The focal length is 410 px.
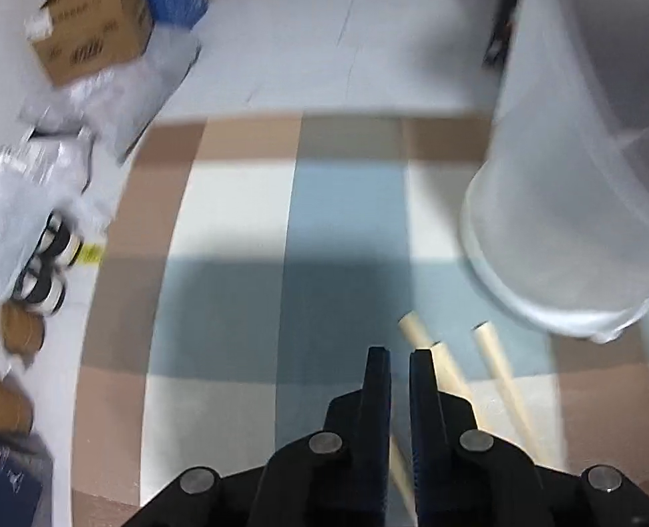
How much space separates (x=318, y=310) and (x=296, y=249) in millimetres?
35

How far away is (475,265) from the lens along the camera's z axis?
0.619 feet

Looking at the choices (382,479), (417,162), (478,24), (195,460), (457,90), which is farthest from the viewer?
(478,24)

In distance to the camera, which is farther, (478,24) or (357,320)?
(478,24)

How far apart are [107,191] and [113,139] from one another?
4.27 inches

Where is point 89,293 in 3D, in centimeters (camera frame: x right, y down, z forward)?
(-44.2, 5.4, 67.5)

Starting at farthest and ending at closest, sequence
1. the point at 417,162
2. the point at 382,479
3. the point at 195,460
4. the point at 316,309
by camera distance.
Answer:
the point at 417,162, the point at 316,309, the point at 195,460, the point at 382,479

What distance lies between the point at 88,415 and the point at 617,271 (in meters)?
0.243

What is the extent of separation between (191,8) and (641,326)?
128.9 centimetres

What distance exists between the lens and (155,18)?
0.899 meters

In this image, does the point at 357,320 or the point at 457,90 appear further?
the point at 457,90

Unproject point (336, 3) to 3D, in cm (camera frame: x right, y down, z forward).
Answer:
(0.4, -79.6, 108.3)

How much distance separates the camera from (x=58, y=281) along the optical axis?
65.6cm

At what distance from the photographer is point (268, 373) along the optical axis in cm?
18.1

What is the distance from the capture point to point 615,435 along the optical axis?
0.150 m

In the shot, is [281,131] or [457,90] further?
[457,90]

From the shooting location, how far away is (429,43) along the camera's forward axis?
0.956 meters

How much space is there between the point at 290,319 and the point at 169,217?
0.095 meters

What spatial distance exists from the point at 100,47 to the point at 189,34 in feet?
0.895

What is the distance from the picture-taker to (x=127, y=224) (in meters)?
0.224

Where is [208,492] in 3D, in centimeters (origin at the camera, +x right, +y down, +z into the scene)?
(-2.4, 4.3, 6.7)

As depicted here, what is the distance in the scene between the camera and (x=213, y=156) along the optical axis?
24.4 cm

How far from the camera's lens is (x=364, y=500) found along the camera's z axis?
0.222 feet
